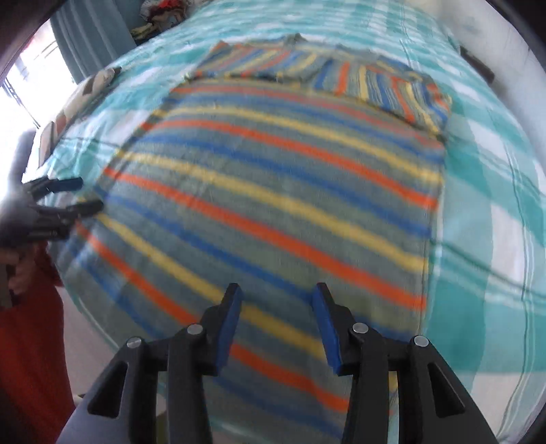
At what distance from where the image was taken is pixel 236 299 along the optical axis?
102mm

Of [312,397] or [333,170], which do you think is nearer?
[312,397]

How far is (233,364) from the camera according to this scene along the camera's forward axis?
0.356ft

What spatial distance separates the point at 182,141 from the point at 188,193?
71 mm

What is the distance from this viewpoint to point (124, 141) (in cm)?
21.5

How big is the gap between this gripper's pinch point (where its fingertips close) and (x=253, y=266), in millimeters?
22

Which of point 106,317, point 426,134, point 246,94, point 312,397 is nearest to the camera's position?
point 312,397

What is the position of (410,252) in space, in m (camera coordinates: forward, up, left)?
(0.124, -0.013, -0.093)

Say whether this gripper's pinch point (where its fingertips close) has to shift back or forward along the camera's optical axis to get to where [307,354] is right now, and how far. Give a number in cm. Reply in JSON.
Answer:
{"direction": "back", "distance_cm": 2.1}

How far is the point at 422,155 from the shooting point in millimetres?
152

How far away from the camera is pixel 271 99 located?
0.636 feet

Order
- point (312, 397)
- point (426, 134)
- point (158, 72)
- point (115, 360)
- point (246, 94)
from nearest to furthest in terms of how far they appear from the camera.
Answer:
point (115, 360), point (312, 397), point (426, 134), point (246, 94), point (158, 72)

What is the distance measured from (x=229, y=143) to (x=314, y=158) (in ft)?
0.248

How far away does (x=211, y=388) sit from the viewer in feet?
0.336

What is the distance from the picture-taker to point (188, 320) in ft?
0.393

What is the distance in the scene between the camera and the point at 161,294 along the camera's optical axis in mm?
127

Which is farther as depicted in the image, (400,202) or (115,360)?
(400,202)

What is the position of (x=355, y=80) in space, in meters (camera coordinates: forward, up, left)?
(0.207, 0.202, -0.105)

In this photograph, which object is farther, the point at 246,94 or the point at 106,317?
the point at 246,94

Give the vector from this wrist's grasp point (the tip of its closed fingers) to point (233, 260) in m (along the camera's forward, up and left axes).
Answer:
(0.003, 0.020, 0.028)

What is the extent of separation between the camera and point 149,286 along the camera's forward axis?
129 millimetres

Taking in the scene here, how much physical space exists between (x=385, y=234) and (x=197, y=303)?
0.134 meters

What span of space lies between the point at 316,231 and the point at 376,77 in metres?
0.263

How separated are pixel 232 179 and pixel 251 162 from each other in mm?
21

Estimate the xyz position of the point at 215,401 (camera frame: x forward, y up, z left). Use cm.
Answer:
(9.9, -10.7, 3.8)

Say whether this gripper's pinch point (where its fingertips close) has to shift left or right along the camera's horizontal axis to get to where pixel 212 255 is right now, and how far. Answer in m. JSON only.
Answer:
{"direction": "left", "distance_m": 0.043}

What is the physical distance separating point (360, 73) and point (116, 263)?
365 mm
